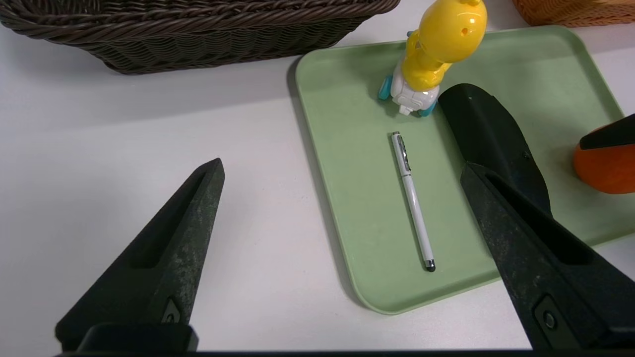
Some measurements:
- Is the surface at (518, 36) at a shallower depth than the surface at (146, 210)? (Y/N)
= N.
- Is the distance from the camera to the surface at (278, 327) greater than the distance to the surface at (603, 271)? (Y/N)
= Y.
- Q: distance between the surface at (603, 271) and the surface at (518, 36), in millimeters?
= 429
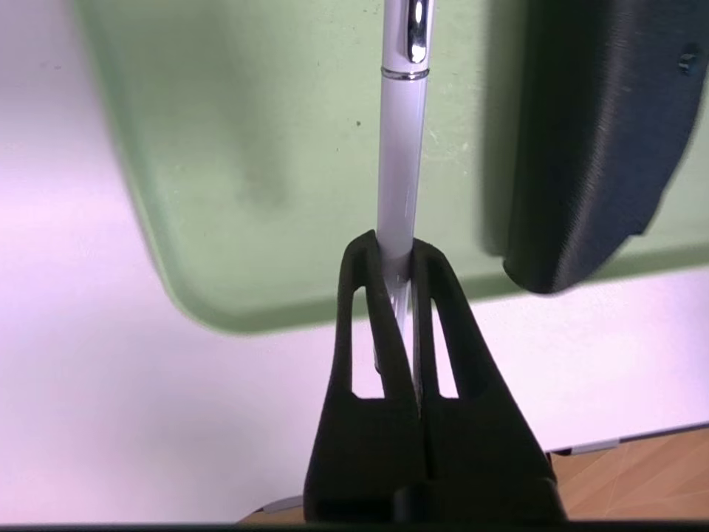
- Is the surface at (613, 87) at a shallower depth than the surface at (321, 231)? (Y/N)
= Y.
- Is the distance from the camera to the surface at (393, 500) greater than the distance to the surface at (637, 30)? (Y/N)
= N.
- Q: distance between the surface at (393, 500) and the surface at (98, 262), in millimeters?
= 183
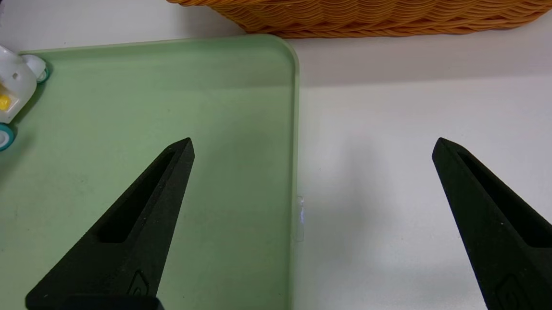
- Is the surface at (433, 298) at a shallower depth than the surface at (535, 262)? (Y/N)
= N.
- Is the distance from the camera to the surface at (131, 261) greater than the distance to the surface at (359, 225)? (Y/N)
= N.
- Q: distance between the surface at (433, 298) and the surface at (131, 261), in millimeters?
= 179
